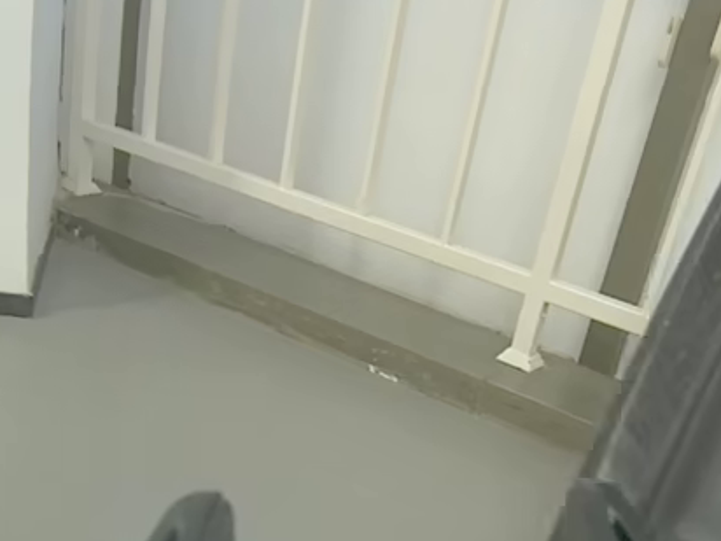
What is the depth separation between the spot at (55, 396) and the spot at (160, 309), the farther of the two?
0.37 meters
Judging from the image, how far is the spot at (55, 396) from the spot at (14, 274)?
0.31 meters
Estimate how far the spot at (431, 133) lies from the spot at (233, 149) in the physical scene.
0.40 meters
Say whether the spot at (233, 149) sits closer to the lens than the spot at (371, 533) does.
no
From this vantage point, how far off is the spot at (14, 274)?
1.49 meters
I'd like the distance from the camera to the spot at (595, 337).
1.38 meters
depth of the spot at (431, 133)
1.38 meters
